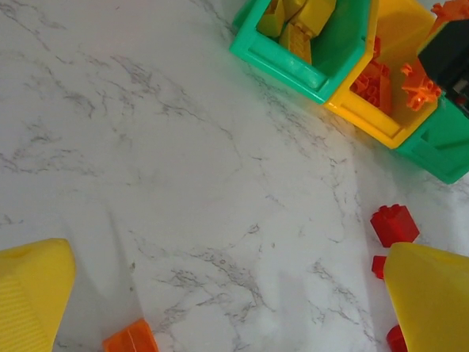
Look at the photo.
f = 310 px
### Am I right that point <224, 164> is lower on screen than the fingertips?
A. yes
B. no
B

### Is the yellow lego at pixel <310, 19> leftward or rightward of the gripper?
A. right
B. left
A

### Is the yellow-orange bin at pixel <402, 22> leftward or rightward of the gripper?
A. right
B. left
A

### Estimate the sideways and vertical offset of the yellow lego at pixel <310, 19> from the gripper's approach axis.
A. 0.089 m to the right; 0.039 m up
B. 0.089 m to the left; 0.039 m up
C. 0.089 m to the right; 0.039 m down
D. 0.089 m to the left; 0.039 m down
A

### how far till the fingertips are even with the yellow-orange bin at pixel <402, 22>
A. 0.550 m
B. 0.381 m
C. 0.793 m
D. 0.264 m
B

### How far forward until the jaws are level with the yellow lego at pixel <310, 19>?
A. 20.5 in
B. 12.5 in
B

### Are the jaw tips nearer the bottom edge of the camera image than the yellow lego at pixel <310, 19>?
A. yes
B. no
A

